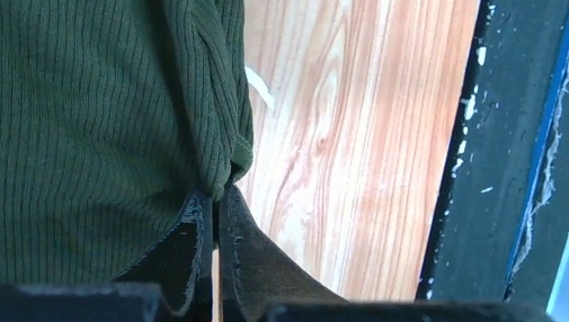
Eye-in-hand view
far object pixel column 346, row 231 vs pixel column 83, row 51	Pixel column 346, row 231.
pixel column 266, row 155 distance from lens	6.6 in.
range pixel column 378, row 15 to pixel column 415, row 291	5.5 in.
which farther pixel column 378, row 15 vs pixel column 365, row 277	Pixel column 365, row 277.
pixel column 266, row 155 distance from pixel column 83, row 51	2.8 in.
